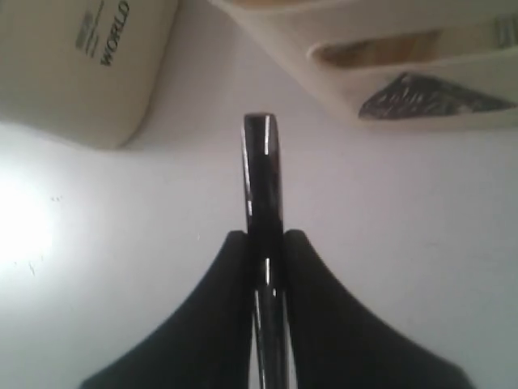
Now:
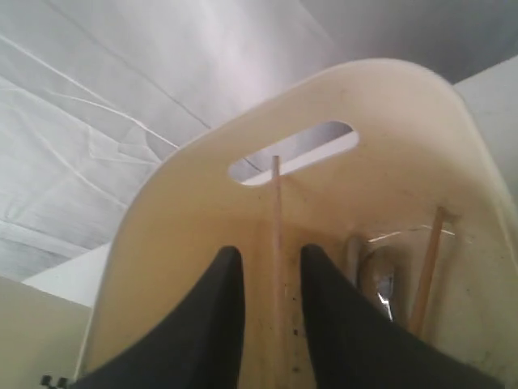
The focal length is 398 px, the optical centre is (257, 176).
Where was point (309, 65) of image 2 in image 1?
out of view
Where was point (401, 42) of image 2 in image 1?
out of view
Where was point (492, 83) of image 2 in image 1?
out of view
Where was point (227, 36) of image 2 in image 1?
out of view
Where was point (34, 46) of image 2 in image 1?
out of view
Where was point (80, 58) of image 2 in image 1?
out of view
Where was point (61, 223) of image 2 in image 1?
out of view
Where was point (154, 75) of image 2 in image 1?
out of view
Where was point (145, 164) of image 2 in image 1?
out of view
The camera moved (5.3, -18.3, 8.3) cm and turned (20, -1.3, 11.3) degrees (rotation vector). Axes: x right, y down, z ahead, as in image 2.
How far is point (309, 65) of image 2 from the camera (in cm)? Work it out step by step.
In image 1: out of view, so can't triangulate
Depth by eye: about 35.4 cm
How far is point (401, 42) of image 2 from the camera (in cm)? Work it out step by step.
In image 1: out of view, so can't triangulate
Depth by eye: about 33.6 cm
